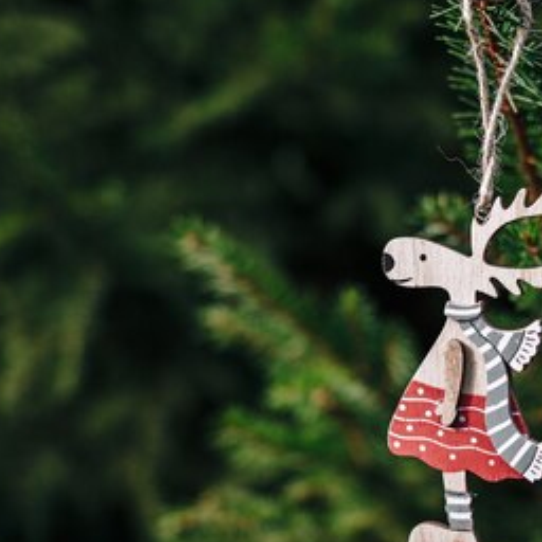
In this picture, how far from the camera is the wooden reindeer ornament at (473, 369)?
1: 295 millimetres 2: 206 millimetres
1
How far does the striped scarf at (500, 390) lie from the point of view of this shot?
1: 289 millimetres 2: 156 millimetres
1
